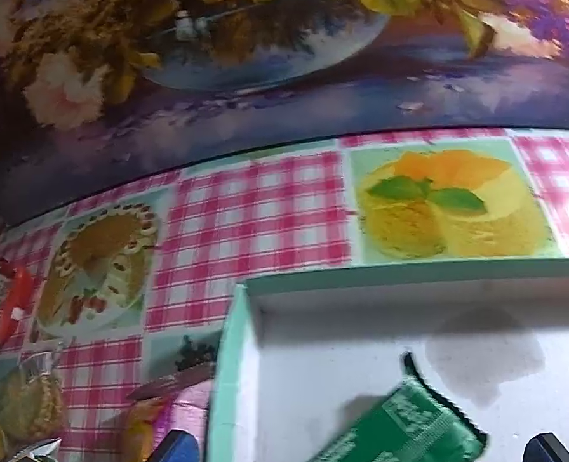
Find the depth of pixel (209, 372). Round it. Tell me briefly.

From the lens, pixel (209, 372) is about 6 inches away.

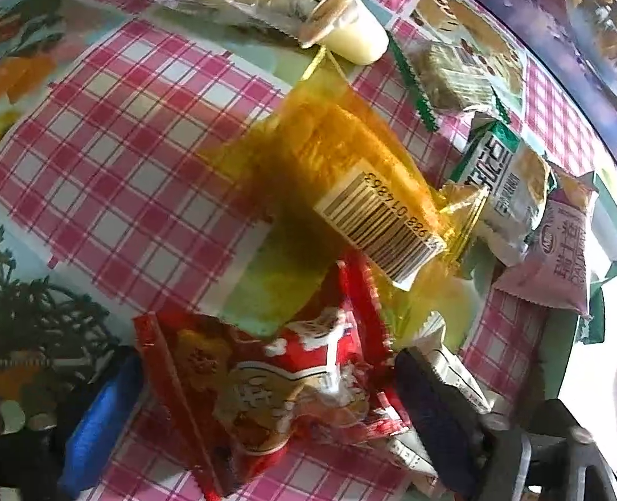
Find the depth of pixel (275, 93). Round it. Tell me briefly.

From the lens, pixel (275, 93) is about 6 inches away.

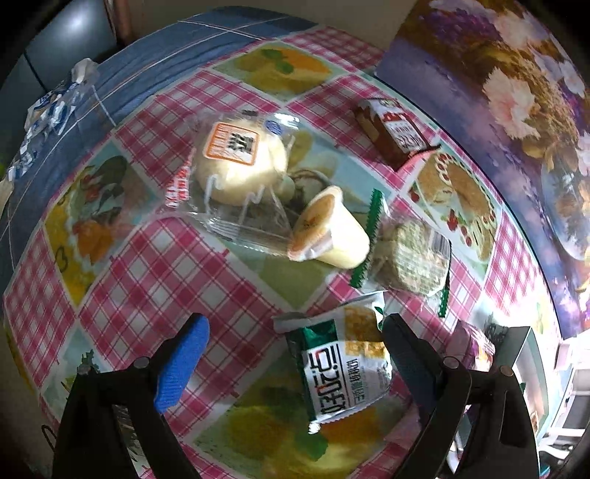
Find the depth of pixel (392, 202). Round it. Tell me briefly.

From the lens, pixel (392, 202) is about 6 inches away.

